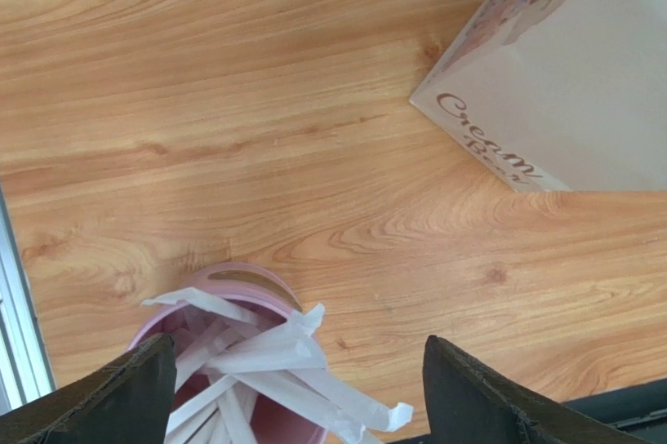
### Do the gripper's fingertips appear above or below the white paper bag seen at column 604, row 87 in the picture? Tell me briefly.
The gripper's fingertips appear below the white paper bag seen at column 604, row 87 in the picture.

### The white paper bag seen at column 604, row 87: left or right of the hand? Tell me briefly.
Hmm, right.

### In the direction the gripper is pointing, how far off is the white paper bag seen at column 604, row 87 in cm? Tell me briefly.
13.2 centimetres from the fingertips.

